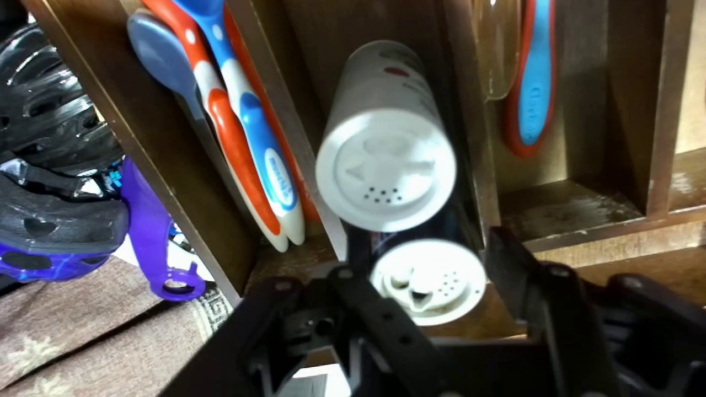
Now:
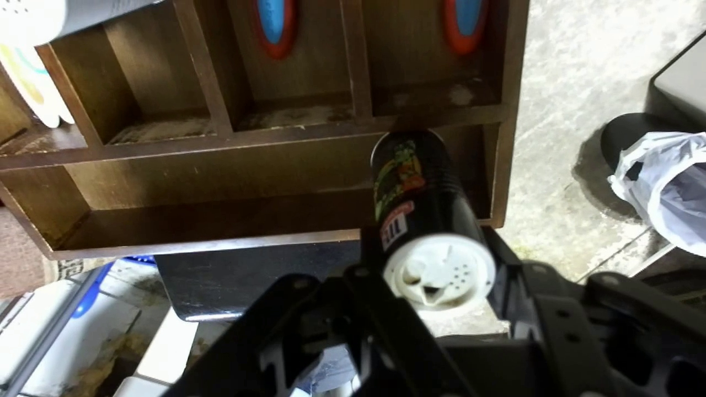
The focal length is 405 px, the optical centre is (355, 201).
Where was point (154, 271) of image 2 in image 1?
hidden
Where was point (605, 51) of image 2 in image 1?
out of view
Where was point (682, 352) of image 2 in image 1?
on the gripper
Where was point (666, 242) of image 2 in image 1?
out of view
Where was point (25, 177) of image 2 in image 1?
hidden
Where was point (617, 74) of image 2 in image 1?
out of view
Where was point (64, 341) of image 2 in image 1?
out of view
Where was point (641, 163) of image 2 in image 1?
out of view
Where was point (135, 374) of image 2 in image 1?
out of view
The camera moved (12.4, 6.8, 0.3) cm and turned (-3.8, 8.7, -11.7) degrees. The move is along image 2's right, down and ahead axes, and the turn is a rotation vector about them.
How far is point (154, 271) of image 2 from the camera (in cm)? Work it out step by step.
Same point in image 1: hidden, so can't triangulate
Estimated depth ≈ 118.1 cm
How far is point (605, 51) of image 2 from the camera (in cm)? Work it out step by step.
Same point in image 1: out of view, so can't triangulate
Estimated depth ≈ 83.8 cm
